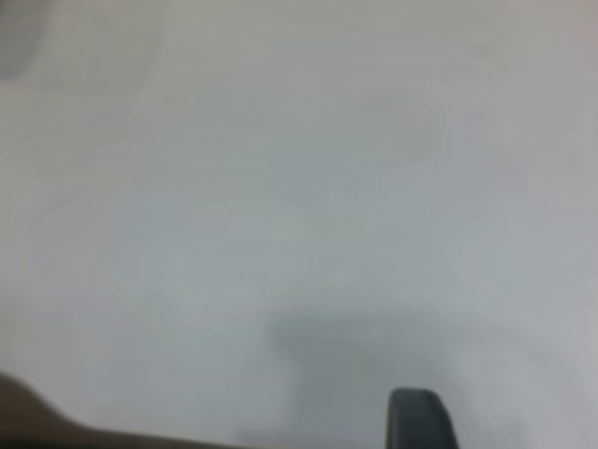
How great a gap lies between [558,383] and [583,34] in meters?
0.207

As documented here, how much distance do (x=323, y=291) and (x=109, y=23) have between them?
0.201 meters

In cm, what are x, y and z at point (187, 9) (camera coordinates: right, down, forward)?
(-6.6, -12.6, 45.1)

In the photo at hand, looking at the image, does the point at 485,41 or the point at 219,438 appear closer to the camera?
the point at 219,438

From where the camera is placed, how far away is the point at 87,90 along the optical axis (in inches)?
17.38

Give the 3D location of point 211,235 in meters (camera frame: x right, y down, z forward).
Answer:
(-0.051, 0.006, 0.438)

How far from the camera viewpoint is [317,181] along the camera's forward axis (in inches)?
17.59

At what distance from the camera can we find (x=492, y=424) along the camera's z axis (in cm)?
43.8

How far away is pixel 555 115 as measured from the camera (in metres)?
0.462

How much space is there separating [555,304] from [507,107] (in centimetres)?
11.9

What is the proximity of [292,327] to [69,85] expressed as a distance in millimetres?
191

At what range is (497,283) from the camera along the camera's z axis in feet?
1.471

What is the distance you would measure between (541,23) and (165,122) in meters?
0.231

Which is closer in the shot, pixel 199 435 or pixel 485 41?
pixel 199 435

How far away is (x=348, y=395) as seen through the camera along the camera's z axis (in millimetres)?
434

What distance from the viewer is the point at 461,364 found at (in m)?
0.441

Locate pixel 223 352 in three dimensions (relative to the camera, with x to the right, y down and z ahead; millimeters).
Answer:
(-43, 74, 431)

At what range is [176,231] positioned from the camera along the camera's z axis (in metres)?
0.437

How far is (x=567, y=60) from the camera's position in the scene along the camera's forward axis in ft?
1.530

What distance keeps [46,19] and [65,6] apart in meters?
0.013
